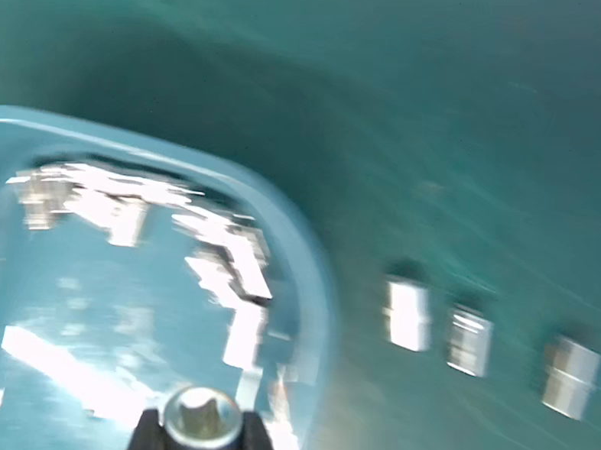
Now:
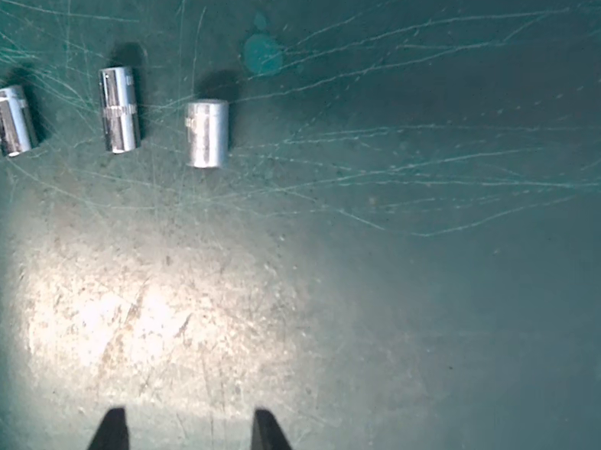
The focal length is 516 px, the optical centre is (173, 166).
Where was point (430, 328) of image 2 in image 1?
out of view
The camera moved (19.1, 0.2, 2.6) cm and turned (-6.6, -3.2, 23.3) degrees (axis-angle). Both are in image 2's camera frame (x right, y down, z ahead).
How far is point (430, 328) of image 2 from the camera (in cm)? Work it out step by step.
In image 1: out of view, so can't triangulate
Depth by eye ≈ 16.2 cm
